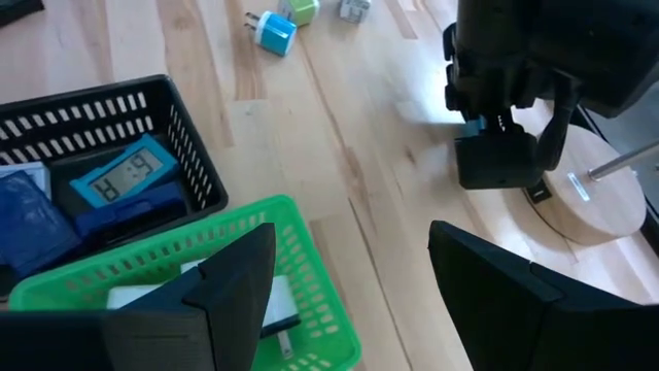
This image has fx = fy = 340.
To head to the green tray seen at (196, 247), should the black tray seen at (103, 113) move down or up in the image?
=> down
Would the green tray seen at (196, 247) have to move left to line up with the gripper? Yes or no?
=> no
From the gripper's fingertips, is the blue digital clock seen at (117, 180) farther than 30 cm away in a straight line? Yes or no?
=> no
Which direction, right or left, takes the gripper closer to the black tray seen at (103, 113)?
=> left
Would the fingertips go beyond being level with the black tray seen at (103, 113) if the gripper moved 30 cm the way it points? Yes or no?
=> yes
